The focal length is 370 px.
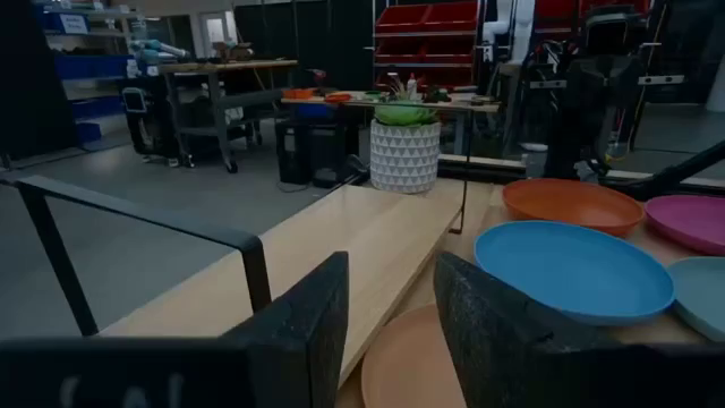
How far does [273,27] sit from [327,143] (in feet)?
6.617

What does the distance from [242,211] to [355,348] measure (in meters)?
2.596

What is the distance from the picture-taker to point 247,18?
167.29 inches

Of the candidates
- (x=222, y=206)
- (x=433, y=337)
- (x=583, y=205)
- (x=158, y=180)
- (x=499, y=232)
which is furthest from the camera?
(x=158, y=180)

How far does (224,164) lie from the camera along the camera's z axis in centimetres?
374.8

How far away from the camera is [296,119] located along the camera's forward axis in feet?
10.620

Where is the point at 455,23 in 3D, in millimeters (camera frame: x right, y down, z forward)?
(837, -1694, 3355)

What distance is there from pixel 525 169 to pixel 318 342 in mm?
771

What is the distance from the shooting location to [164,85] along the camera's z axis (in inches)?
137.56

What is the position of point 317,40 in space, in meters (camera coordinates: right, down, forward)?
(-0.505, -1.786, 3.906)

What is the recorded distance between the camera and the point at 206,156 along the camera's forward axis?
4.039 meters

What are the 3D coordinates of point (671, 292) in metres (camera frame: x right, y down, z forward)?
(0.290, 0.081, 0.343)

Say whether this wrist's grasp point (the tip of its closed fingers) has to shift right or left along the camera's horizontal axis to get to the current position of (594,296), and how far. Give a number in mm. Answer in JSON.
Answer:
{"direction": "right", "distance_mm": 230}

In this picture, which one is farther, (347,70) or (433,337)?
(347,70)

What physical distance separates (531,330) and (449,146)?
3134mm

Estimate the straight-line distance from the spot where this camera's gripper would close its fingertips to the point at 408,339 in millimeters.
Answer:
228

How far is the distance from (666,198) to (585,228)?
9.32 inches

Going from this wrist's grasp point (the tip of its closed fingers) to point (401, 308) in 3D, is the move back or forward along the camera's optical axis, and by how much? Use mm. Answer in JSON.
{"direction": "forward", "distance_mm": 261}

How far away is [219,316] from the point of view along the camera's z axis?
0.338 meters

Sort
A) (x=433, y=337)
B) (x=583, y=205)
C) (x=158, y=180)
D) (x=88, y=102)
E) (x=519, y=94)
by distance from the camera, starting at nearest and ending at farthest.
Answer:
1. (x=433, y=337)
2. (x=583, y=205)
3. (x=519, y=94)
4. (x=158, y=180)
5. (x=88, y=102)

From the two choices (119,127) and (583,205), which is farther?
(119,127)

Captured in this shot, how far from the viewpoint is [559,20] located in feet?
7.550

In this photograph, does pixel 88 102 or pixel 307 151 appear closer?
pixel 307 151

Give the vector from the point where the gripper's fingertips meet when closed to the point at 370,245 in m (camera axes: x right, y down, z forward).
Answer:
(-0.003, 0.028, 0.343)

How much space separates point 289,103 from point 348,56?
38.32 inches

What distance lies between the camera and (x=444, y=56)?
3.411 metres

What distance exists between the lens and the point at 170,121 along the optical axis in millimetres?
3624
